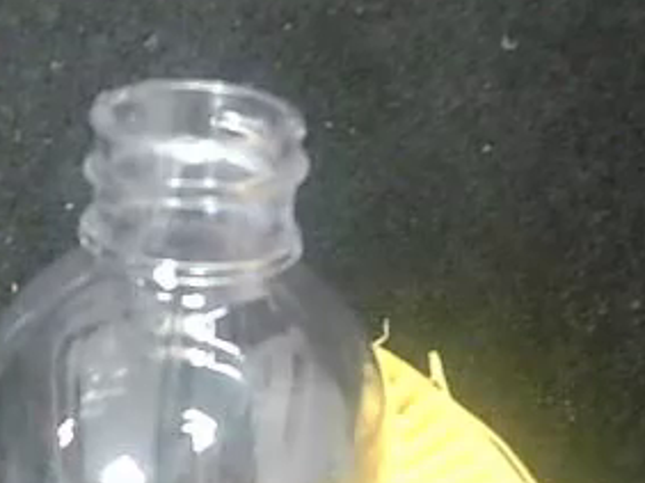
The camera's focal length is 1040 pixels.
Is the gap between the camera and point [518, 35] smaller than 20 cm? Yes.
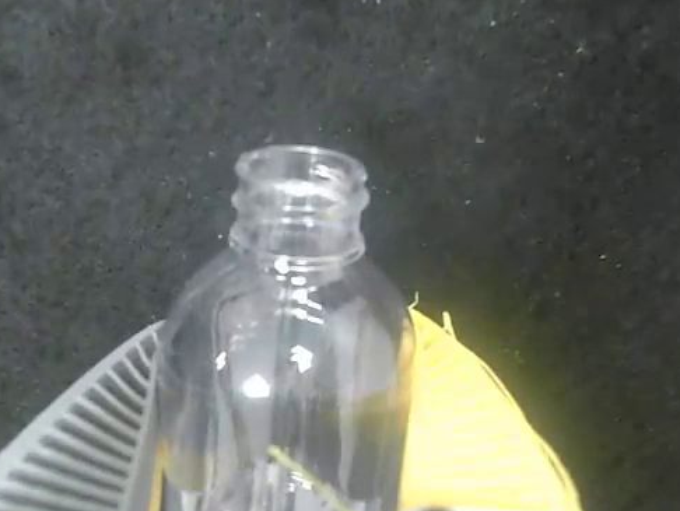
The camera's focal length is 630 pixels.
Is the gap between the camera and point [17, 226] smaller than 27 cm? Yes.
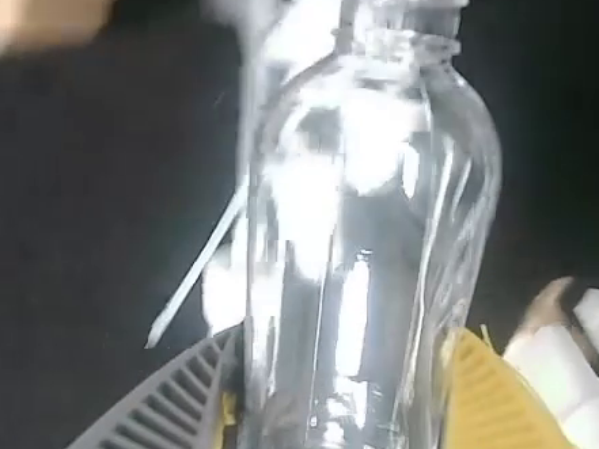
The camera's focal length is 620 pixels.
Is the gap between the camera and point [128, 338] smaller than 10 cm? No.
